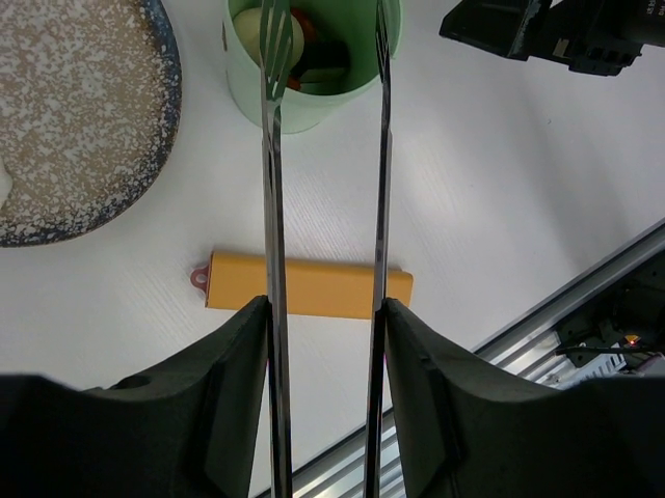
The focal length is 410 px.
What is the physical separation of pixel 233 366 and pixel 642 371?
0.655 meters

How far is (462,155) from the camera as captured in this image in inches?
17.01

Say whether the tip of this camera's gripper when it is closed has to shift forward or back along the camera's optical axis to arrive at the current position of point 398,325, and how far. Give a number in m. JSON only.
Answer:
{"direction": "back", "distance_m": 0.031}

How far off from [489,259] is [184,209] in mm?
332

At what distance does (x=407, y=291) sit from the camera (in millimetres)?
412

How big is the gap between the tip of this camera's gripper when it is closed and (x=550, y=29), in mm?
226

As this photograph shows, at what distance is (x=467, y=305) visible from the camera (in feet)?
1.521

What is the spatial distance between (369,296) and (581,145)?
31.0 cm

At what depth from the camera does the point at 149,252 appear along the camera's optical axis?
0.372 meters

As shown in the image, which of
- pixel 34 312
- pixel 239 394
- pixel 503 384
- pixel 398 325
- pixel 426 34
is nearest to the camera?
pixel 503 384

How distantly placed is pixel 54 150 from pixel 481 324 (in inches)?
18.16

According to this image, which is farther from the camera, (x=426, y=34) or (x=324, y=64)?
(x=426, y=34)

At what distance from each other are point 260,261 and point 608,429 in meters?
0.354

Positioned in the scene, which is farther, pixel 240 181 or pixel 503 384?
pixel 240 181

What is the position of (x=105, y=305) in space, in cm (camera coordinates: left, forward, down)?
(21.1, 37.1, 4.9)

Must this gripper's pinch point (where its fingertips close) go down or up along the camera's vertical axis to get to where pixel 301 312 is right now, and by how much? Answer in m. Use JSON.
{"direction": "down", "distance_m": 0.039}

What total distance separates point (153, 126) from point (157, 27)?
0.261 feet

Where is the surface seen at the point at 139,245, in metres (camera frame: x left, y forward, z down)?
(0.178, 0.369, -0.007)

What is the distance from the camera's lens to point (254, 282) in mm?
375

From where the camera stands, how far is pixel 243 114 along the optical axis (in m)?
0.371

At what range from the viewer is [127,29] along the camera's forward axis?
1.093 feet

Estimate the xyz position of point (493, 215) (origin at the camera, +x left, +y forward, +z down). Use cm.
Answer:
(-17.8, 45.3, -4.2)

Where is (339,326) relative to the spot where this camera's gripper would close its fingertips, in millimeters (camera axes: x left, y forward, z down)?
(-7, 280, 59)

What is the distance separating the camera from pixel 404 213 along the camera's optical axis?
42.7 centimetres

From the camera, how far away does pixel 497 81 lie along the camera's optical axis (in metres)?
0.428

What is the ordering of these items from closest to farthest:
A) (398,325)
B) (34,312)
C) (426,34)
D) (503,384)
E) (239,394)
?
1. (503,384)
2. (239,394)
3. (398,325)
4. (34,312)
5. (426,34)

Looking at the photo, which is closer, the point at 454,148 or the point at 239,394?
the point at 239,394
